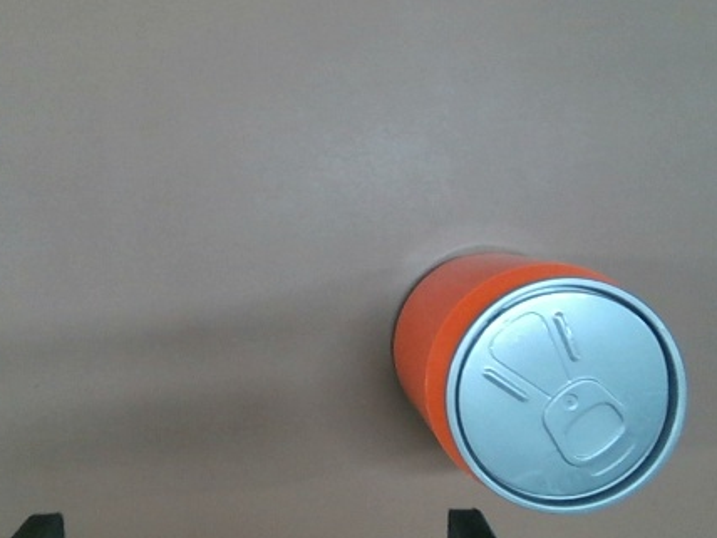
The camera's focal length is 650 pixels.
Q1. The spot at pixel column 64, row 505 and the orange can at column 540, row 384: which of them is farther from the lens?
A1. The spot at pixel column 64, row 505

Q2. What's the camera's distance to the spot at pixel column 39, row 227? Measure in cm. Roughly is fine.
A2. 61 cm

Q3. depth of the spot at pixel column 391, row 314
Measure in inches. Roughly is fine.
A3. 26 in

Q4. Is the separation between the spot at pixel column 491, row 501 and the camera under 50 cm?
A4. No

